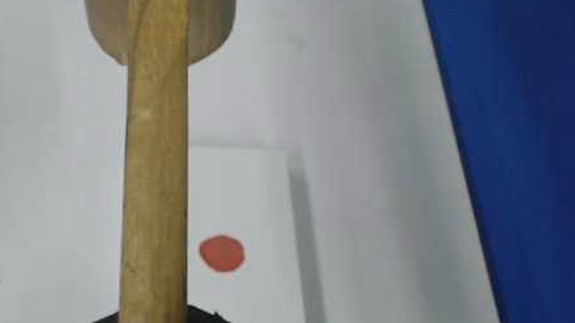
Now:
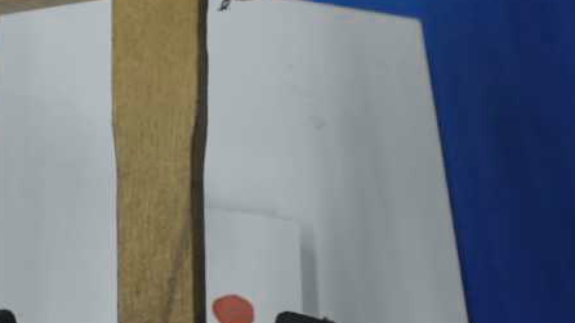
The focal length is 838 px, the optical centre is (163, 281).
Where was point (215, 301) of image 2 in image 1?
[204, 243]
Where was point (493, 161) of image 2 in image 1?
[495, 67]
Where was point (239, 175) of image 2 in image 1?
[222, 110]
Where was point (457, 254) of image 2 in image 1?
[461, 169]
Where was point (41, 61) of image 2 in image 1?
[5, 12]
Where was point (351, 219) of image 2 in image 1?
[345, 144]
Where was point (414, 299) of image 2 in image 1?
[418, 221]
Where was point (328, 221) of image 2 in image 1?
[320, 149]
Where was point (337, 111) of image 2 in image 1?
[322, 31]
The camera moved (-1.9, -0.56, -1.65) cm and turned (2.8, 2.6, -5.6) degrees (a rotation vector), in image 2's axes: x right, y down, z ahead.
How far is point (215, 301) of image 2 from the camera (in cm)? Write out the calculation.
Same point in image 1: (204, 243)
Lens distortion: small
Without the rotation = (204, 243) rotated by (-2.8, -2.6, 5.6) degrees = (167, 286)
Disparity in x = 167 - 215 = -48 px
Pixels from centre = 167 - 163 = 4 px
Depth = (focal length · move right - pixels from centre · move ahead) / disparity = (838 · (-1.9) - 4 · (-1.65)) / (-48) = (-1592.2 - (-6.6)) / (-48) = -1585.6 / (-48) = 33.0 cm
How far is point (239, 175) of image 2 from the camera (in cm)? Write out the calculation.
Same point in image 1: (222, 110)
Lens distortion: small
Without the rotation = (222, 110) rotated by (-2.8, -2.6, 5.6) degrees = (198, 157)
Disparity in x = 198 - 239 = -41 px
Pixels from centre = 198 - 163 = 35 px
Depth = (focal length · move right - pixels from centre · move ahead) / disparity = (838 · (-1.9) - 35 · (-1.65)) / (-41) = (-1592.2 - (-57.75)) / (-41) = -1534.45 / (-41) = 37.4 cm
